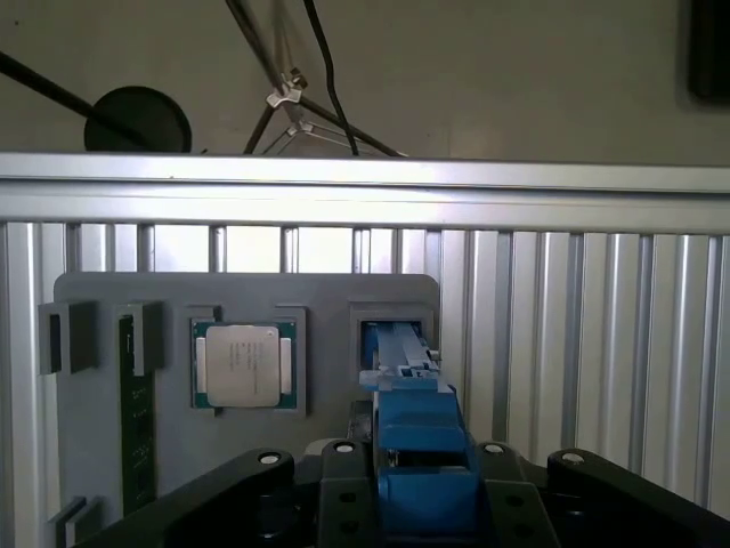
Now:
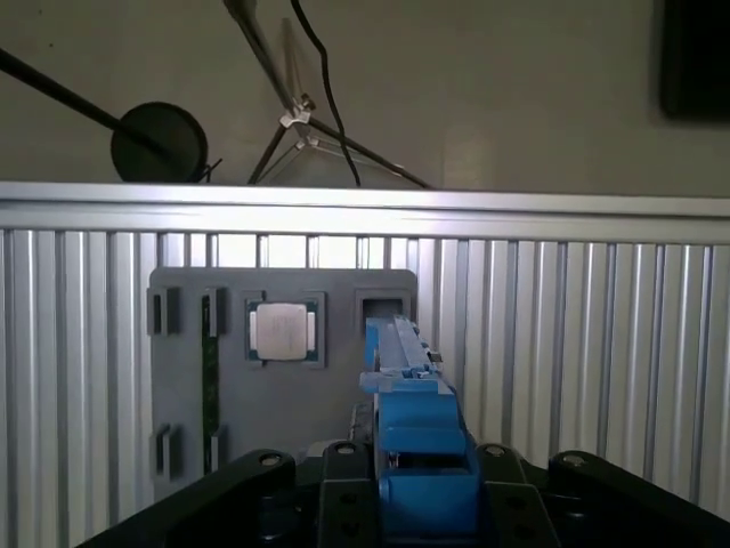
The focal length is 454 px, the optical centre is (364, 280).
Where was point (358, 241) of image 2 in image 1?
[356, 234]
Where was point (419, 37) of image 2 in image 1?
[423, 14]
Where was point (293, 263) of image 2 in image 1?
[263, 266]
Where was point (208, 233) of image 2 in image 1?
[140, 223]
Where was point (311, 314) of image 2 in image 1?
[287, 341]
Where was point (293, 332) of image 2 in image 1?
[260, 367]
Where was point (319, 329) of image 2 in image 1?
[299, 362]
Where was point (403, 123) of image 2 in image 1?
[406, 109]
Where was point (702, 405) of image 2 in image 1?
out of view
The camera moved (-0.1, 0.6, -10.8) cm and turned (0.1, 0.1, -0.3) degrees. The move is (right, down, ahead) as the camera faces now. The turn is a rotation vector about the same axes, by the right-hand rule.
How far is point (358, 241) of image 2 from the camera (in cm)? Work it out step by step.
In image 1: (356, 234)
Lens distortion: small
Without the rotation = (356, 234) rotated by (-0.1, -0.1, 0.3) degrees = (355, 235)
Parallax in y = 235 - 241 = -6 px, too small to triangulate
Depth by eye ≈ 36.0 cm
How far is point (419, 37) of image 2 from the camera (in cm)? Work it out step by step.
In image 1: (423, 14)
Lens distortion: small
Without the rotation = (423, 14) rotated by (-0.1, -0.1, 0.3) degrees = (424, 15)
Parallax in y = 15 - 37 = -22 px
Pixels from centre = 15 - 280 = -265 px
Depth = (focal length × move down - pixels from centre × move ahead) / parallax = (454 × 0.6 - (-265) × (-10.8)) / (-22) = (272.4 - 2862) / (-22) = -2589.6 / (-22) = 117.7 cm
